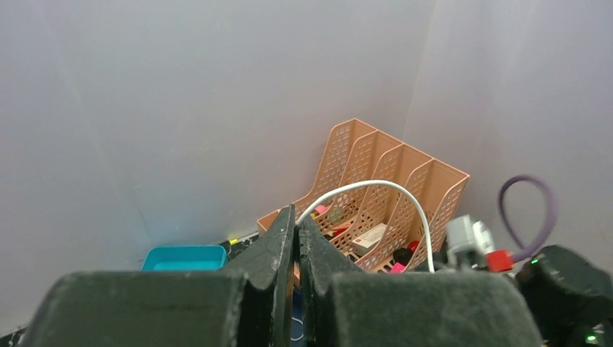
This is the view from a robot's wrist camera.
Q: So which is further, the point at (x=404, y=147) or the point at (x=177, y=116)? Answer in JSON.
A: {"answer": "point at (x=404, y=147)"}
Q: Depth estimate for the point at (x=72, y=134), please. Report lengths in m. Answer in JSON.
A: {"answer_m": 0.543}
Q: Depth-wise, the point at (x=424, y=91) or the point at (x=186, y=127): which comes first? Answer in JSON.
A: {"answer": "point at (x=186, y=127)"}
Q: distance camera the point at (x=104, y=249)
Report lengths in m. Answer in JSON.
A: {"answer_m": 0.683}
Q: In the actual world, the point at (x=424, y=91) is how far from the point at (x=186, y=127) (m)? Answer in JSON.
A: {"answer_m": 0.650}
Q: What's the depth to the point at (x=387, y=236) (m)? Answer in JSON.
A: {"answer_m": 0.722}
